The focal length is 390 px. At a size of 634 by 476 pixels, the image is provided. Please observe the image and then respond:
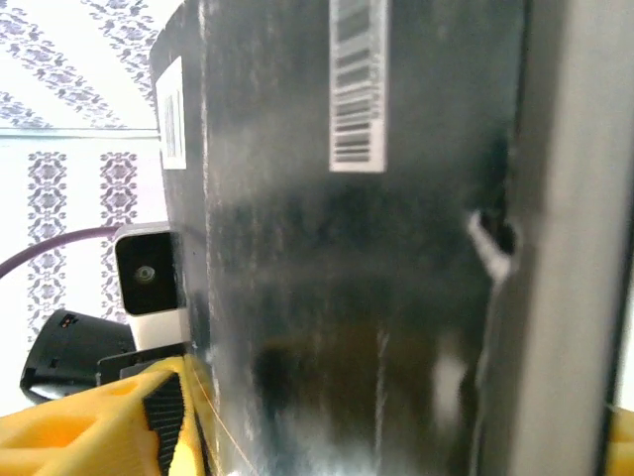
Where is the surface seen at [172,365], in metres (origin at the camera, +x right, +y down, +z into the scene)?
(-0.065, 0.055, 0.175)

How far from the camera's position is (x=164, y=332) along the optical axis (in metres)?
0.199

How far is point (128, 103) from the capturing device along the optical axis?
26.07 inches

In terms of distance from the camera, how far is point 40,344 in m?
0.233

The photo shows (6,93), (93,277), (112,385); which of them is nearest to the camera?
(112,385)

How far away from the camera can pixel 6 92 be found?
0.610 meters

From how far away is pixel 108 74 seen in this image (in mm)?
568

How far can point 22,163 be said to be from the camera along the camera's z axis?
2.515ft

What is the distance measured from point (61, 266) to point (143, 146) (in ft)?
0.943

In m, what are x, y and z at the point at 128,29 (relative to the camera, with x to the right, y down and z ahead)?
(-0.227, -0.255, 0.463)

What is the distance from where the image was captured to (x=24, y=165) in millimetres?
767

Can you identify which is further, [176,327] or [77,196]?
[77,196]

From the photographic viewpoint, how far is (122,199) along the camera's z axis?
789mm

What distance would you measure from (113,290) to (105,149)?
0.286m

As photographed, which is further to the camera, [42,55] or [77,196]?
[77,196]

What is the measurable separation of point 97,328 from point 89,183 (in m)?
0.634

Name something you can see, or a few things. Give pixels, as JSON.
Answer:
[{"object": "white barcode label", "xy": [358, 90]}]

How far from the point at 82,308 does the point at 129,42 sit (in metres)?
0.523
